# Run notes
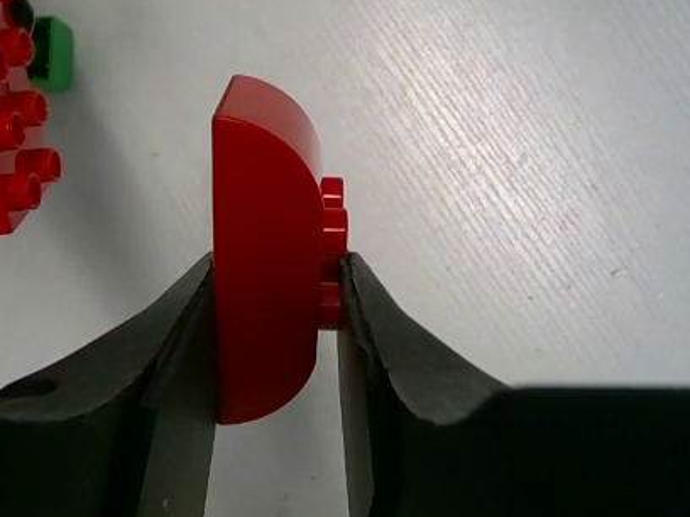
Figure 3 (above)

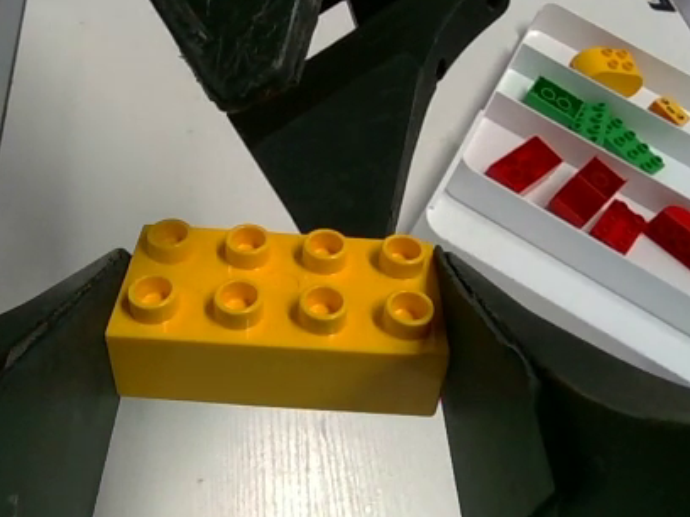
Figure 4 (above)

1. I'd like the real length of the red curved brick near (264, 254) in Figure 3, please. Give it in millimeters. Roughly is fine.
Approx. 63 mm.
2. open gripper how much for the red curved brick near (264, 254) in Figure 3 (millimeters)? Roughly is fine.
Approx. 26 mm.
